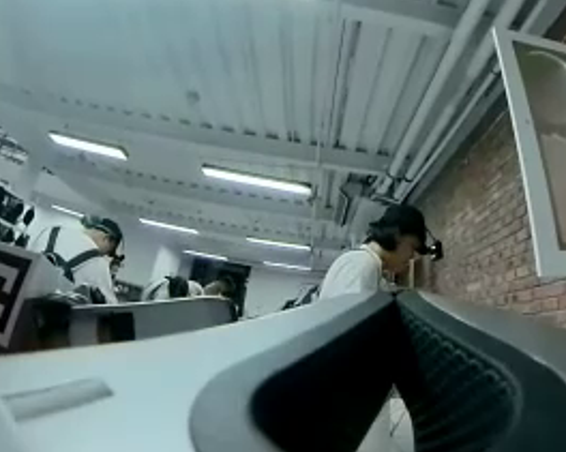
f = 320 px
Please report the distance between the lens and point (440, 181). Report lengths in meters. No need to be exact.
The camera is separated from point (440, 181) by 2.5m.
The door near (564, 140): more than 0.91m from the lens or not?
No.
Find which of point (176, 255) and point (517, 193) lies farther from the camera.
Between point (176, 255) and point (517, 193), the more distant from the lens is point (176, 255).
In the actual world, the door near (564, 140) is how far from point (494, 285)? Report lengths in meters. No need to be exact.
Between the door near (564, 140) and point (494, 285), the distance is 1.3m.
Need the camera-distance difference: point (200, 223) minus point (494, 285). Report lengths in meters. No need to be exact.
Taking point (494, 285) as the reference, point (200, 223) is farther away by 2.9m.
